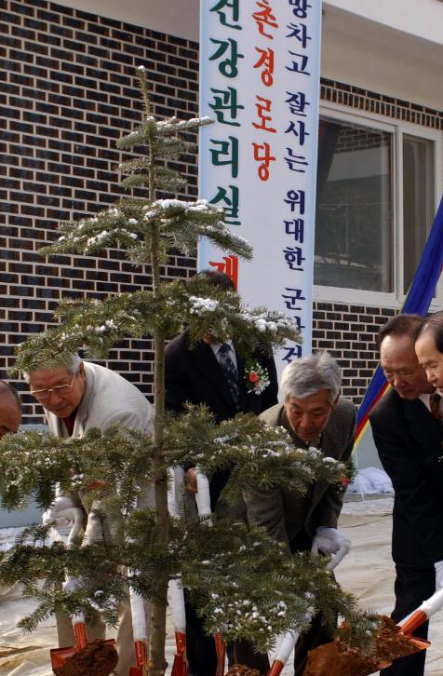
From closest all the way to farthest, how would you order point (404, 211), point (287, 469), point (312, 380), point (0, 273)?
1. point (287, 469)
2. point (312, 380)
3. point (0, 273)
4. point (404, 211)

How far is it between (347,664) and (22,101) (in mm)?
4925

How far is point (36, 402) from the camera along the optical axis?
739cm

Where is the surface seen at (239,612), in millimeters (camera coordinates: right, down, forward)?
(41, 625, 2590)

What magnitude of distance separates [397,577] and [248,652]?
0.64 metres

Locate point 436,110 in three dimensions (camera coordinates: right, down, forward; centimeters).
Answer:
(201, -212, 1081)

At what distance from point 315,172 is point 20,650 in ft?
13.6

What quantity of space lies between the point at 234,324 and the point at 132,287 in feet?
17.2

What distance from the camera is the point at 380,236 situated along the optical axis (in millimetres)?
10342

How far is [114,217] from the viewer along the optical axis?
285 cm

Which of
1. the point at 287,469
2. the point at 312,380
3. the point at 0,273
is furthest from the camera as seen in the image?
the point at 0,273

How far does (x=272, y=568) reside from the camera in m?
2.81

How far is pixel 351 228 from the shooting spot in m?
10.0

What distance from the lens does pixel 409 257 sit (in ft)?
34.8

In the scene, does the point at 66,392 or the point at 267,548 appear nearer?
the point at 267,548

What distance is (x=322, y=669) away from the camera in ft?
11.8

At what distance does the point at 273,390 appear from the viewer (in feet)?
16.0

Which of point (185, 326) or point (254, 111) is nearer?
point (185, 326)

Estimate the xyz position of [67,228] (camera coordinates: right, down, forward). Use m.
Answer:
(-0.41, -0.29, 3.10)

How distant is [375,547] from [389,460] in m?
3.62

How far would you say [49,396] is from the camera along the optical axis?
4066 mm

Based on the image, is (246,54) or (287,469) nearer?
(287,469)

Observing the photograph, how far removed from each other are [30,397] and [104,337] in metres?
4.79
